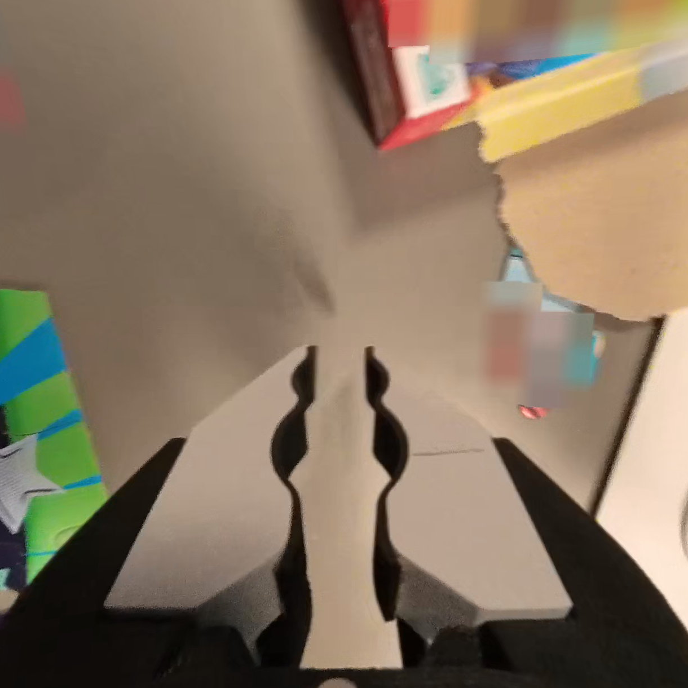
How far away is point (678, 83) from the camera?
173mm

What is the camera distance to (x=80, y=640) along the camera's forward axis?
5.6 cm

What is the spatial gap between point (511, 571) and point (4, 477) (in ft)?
0.587

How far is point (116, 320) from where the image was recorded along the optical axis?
0.159m

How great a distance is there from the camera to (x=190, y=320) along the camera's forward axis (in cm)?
16.3

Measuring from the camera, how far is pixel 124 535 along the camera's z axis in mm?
71

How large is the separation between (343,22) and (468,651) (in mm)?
173

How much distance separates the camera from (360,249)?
6.60 inches

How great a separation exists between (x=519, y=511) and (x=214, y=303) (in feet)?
0.405

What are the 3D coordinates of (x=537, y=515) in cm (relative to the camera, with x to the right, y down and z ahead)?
(3.3, 3.0, 7.5)

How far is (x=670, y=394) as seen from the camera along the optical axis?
0.624 feet

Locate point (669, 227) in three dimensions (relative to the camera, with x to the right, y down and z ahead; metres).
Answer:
(0.123, -0.042, 0.178)

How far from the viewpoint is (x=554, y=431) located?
0.190 metres

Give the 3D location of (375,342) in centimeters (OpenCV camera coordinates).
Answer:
(1.2, 0.1, 17.4)

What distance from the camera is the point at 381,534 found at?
0.072 meters
